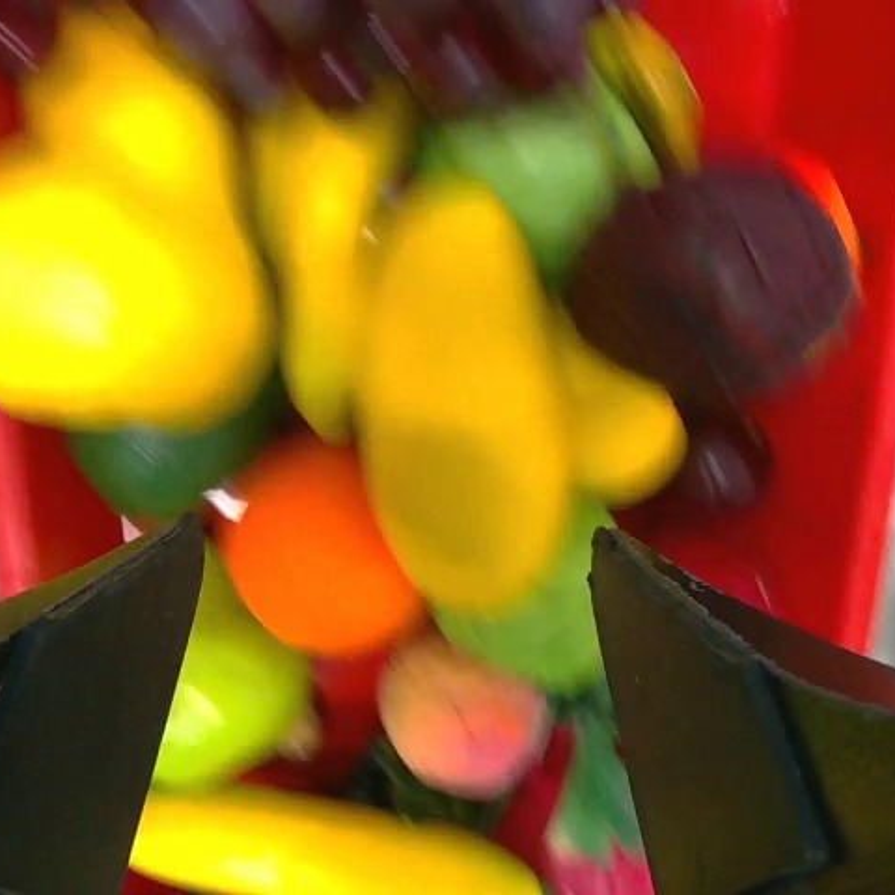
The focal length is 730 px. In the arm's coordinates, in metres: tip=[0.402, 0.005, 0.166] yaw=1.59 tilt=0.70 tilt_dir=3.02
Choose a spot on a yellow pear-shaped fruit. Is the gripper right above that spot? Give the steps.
Yellow pear-shaped fruit: pixel (457, 396)
Going straight down, the gripper lands at: (381, 481)
Gap right in the picture ~ 0.019 m
Gap up in the picture ~ 0.025 m
Picture right, in the arm's axes = (cos(yaw), sin(yaw)) = (cos(1.59), sin(1.59)) = (-0.019, 1.000)
Picture up, in the arm's axes = (-sin(yaw), cos(yaw)) = (-1.000, -0.019)
Move = gap right * picture right + gap up * picture up = 0.019 * (-0.019, 1.000) + 0.025 * (-1.000, -0.019) = (-0.025, 0.019) m
Target = tip + move = (0.402, 0.005) + (-0.025, 0.019) = (0.377, 0.024) m
Distance to move = sqrt((-0.025)**2 + 0.019**2) = 0.031 m
Lined up (within 0.02 m)? 0.031 >= 0.02, so no
